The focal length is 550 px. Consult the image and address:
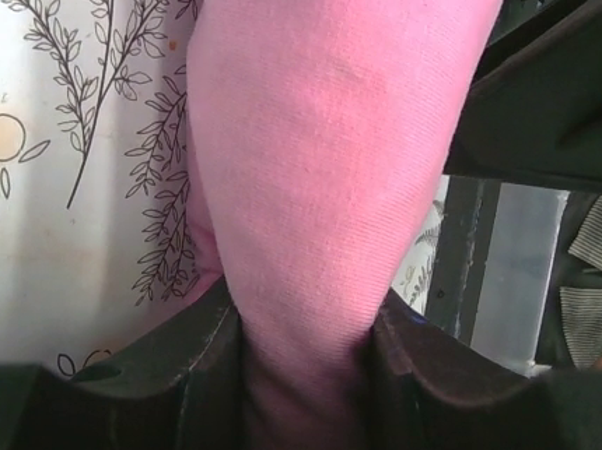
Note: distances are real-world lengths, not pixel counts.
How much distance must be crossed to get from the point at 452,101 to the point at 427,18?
17mm

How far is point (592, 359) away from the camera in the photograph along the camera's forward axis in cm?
96.4

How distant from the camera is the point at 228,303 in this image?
10.9cm

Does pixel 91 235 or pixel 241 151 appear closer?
pixel 241 151

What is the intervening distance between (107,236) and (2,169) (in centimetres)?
2.9

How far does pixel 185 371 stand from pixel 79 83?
6.9cm

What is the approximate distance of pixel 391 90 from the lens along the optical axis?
93 mm

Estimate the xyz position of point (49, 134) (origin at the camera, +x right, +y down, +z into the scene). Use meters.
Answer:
(-0.050, -0.018, 0.109)

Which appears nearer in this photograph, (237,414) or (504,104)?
(237,414)

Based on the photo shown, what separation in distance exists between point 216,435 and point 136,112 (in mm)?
77

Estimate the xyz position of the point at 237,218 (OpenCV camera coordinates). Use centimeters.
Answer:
(-1.2, -0.1, 10.2)

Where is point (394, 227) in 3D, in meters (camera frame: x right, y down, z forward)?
(0.017, 0.000, 0.101)

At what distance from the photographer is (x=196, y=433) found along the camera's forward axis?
6.7 cm

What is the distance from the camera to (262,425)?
110 millimetres

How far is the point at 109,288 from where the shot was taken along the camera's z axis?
5.08 inches

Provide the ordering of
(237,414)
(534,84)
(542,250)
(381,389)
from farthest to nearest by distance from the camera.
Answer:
(542,250) → (534,84) → (237,414) → (381,389)

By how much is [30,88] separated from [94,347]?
60 millimetres

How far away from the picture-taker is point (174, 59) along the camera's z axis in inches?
5.22

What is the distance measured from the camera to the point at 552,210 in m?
0.706

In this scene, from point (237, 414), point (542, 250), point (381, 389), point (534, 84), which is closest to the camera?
point (381, 389)

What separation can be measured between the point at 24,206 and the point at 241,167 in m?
0.045

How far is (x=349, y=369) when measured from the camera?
103 mm

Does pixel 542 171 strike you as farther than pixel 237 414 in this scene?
Yes
